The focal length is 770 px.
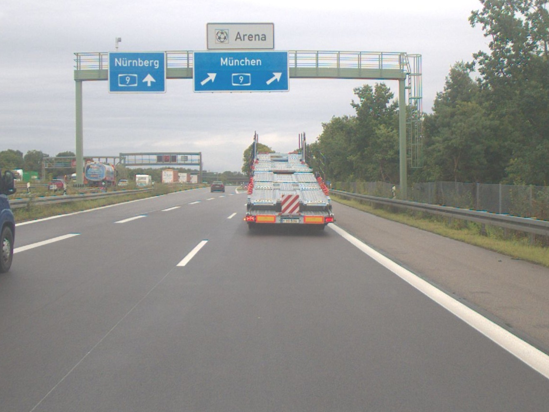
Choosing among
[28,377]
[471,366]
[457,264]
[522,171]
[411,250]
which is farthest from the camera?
[522,171]

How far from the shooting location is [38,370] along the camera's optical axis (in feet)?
20.3

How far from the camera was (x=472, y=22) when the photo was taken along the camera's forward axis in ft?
101

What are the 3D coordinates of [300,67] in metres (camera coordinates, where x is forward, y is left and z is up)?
(44.38, -1.54, 7.66)

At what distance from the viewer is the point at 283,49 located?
44091 mm

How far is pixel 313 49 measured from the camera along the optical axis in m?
44.4

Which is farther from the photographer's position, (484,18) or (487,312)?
(484,18)

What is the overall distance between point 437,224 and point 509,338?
59.5 feet

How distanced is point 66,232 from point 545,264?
42.5 feet

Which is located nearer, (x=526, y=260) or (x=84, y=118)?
(x=526, y=260)

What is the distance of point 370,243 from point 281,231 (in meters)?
2.96

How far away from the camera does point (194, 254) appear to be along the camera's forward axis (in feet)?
51.4

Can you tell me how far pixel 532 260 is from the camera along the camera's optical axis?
1531cm

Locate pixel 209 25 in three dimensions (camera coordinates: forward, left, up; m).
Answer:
(43.86, 3.73, 9.84)

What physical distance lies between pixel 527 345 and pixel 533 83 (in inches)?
848

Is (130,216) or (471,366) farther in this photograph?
(130,216)

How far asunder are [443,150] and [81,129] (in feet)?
67.7

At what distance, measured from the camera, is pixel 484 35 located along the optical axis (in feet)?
101

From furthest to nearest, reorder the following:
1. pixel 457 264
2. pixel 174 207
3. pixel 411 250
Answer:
pixel 174 207 → pixel 411 250 → pixel 457 264

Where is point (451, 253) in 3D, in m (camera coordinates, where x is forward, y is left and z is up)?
(16.69, -3.82, -0.98)

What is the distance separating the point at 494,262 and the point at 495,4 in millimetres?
15693

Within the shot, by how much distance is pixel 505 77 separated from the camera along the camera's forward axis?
29814 millimetres

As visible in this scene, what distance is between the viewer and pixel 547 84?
97.7ft
